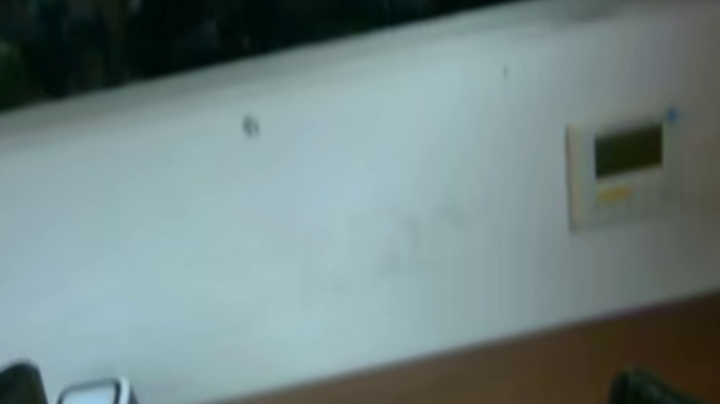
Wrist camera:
> How far is the small panel at x=621, y=169 located from the white wall at x=346, y=257, in centimetres? Round it. Reply in plain English.
The real-world distance between the small panel at x=621, y=169 and the white wall at x=346, y=257 is approximately 33 cm.
> Depth check: is point x=16, y=27 in front of point x=68, y=403 from the camera's point of view? Yes or no?
Yes
> what is distance of the white wall at x=346, y=257 to the camera
(Unit: centimetres) Round it. Reply in plain English.
The white wall at x=346, y=257 sits 67 cm from the camera.
> Report the depth value at the small panel at x=621, y=169. (Unit: centimetres) Round it. Reply in plain English.
The camera is separated from the small panel at x=621, y=169 by 67 cm.
> Which is at less depth: point x=307, y=390 or point x=149, y=181? Reply in plain English.
In the comparison between point x=307, y=390 and point x=149, y=181, the closer to the camera is point x=149, y=181.
> How far does point x=669, y=2 lie from the point of view of this shot, in centimetres? Round it. Reply in plain English.
Looking through the camera, point x=669, y=2 is about 61 cm away.
> depth of point x=513, y=250
(Unit: centimetres) Round it. Reply in plain English.
From the lens, point x=513, y=250 is about 69 cm away.
> Give the depth of point x=421, y=222 relative to the camera. (Unit: centimetres) Round it. Reply in plain English.
The depth at point x=421, y=222 is 66 cm.
